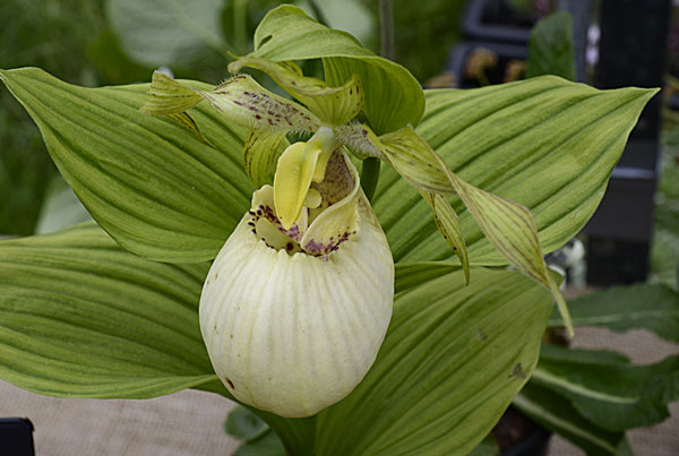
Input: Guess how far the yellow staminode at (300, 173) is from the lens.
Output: 8.9 in.
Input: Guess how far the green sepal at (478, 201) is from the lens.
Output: 8.2 in.
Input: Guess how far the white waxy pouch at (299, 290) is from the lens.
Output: 8.4 in.
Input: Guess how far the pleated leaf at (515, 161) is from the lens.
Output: 9.9 in.
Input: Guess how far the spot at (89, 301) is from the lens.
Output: 10.2 in.
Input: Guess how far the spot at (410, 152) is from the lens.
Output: 8.5 in.
